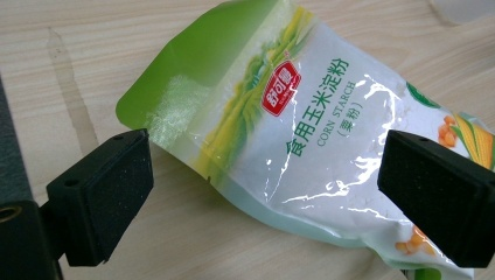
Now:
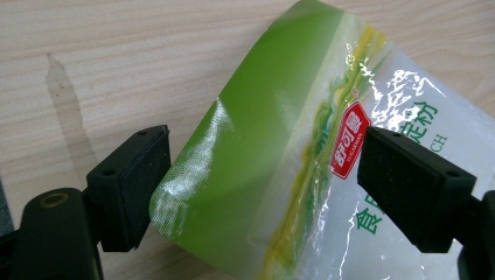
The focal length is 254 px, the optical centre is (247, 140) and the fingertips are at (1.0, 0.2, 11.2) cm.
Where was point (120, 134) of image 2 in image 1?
[104, 86]
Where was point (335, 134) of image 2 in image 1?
[266, 80]
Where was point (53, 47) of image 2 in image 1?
[52, 22]
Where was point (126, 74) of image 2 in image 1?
[109, 43]
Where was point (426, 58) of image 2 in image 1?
[359, 38]
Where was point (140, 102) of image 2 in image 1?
[120, 63]
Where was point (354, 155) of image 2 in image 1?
[285, 100]
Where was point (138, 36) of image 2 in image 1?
[118, 16]
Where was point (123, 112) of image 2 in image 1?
[106, 71]
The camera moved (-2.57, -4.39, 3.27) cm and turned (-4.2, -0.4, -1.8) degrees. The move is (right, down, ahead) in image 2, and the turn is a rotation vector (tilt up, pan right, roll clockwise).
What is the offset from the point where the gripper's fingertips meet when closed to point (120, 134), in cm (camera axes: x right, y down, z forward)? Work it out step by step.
Same point in image 1: (104, 86)
Lens distortion: small
With the camera's turn undone = (104, 86) rotated by (4.2, 0.4, 1.8) degrees = (106, 62)
Disparity in y = 62 - 134 = -72 px
Pixels from centre = 62 - 140 = -78 px
Depth = (focal length * move down - pixels from centre * move ahead) / disparity = (254 * (-4.39) - (-78) * 3.27) / (-72) = (-1115.06 - (-255.06)) / (-72) = -860 / (-72) = 11.9 cm
Right of the camera = (x - centre x) * depth / focal length = (120 - 247) * 11.9 / 254 = -6.0 cm
Down from the camera = (y - centre y) * depth / focal length = (134 - 140) * 11.9 / 254 = -0.3 cm
Offset = (right, down, depth) - fingertips = (-6.0, -0.3, 11.9) - (1.0, 0.2, 11.2) = (-7.0, -0.5, 0.7) cm
Is that point where the fingertips would close? no
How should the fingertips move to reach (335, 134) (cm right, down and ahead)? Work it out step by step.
Same point in image 1: (266, 80)
Lens distortion: small
With the camera's turn undone = (266, 80) rotated by (4.2, 0.4, 1.8) degrees = (270, 61)
Disparity in y = 61 - 134 = -73 px
Pixels from centre = 61 - 140 = -79 px
Depth = (focal length * move down - pixels from centre * move ahead) / disparity = (254 * (-4.39) - (-79) * 3.27) / (-73) = (-1115.06 - (-258.33)) / (-73) = -856.73 / (-73) = 11.7 cm
Right of the camera = (x - centre x) * depth / focal length = (335 - 247) * 11.7 / 254 = 4.1 cm
Down from the camera = (y - centre y) * depth / focal length = (134 - 140) * 11.7 / 254 = -0.3 cm
Offset = (right, down, depth) - fingertips = (4.1, -0.3, 11.7) - (1.0, 0.2, 11.2) = (3.1, -0.5, 0.5) cm
Is that point where the fingertips would close? maybe
